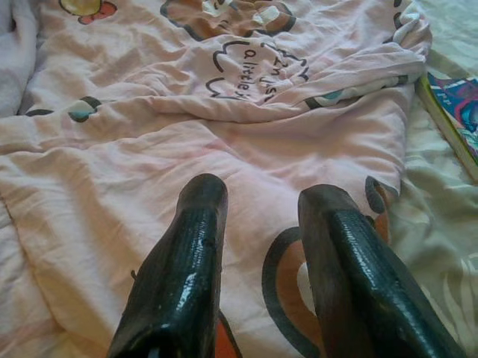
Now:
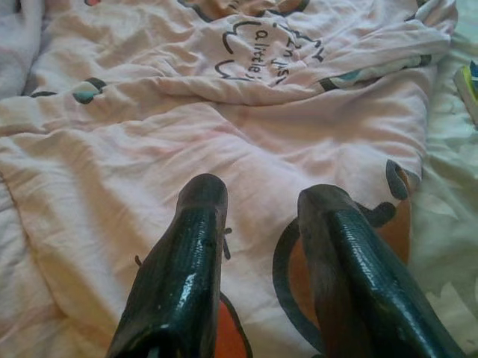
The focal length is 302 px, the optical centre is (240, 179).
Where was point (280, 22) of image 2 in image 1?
[267, 41]
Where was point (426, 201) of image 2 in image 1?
[405, 211]
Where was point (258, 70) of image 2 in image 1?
[247, 87]
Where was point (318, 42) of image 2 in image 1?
[304, 60]
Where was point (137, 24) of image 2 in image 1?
[130, 43]
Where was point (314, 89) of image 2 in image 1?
[299, 107]
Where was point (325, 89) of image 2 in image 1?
[310, 108]
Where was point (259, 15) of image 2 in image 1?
[248, 35]
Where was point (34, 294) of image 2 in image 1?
[32, 310]
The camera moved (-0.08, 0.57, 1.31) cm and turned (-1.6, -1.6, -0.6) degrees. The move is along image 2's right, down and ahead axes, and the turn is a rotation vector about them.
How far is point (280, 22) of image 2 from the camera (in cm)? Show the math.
Match in image 1: (267, 41)
Lens distortion: small
Corrected for the turn = (267, 41) rotated by (1.6, 1.6, 0.6) degrees = (277, 31)
Disparity in y = 31 - 22 = 9 px, too small to triangulate
Depth ≈ 38.3 cm
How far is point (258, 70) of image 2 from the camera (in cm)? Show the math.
Match in image 1: (247, 87)
Lens distortion: small
Corrected for the turn = (247, 87) rotated by (1.6, 1.6, 0.6) degrees = (257, 78)
Disparity in y = 78 - 70 = 8 px, too small to triangulate
Depth ≈ 34.1 cm
